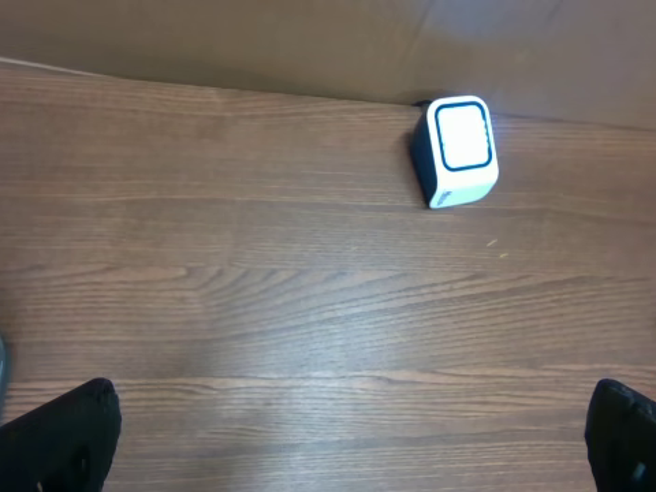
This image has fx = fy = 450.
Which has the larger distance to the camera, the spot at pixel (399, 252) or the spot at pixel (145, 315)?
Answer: spot at pixel (399, 252)
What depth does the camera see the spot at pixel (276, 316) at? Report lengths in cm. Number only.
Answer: 51.9
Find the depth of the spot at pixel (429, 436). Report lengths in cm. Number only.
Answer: 50.0
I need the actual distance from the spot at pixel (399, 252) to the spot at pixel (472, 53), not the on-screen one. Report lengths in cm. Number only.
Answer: 27.3
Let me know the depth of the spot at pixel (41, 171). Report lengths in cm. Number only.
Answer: 53.2
